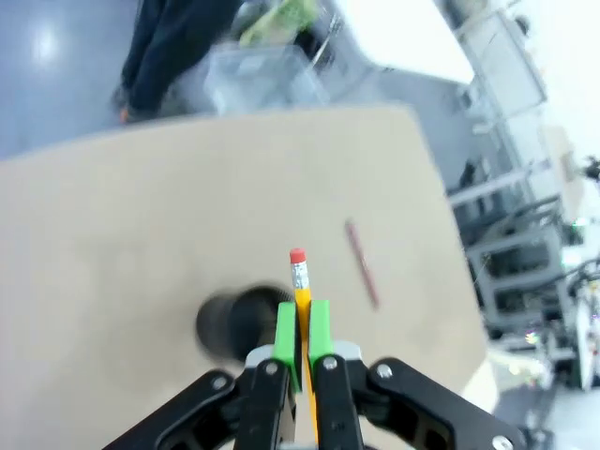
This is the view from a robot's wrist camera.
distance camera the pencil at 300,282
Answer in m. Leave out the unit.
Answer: 0.145
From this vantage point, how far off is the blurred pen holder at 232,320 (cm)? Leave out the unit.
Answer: 28.8
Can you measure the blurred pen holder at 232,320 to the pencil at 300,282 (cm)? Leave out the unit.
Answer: 16.4
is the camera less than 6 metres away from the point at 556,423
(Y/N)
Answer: Y
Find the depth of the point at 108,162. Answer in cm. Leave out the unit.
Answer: 33.7
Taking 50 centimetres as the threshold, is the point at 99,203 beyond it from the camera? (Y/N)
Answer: N
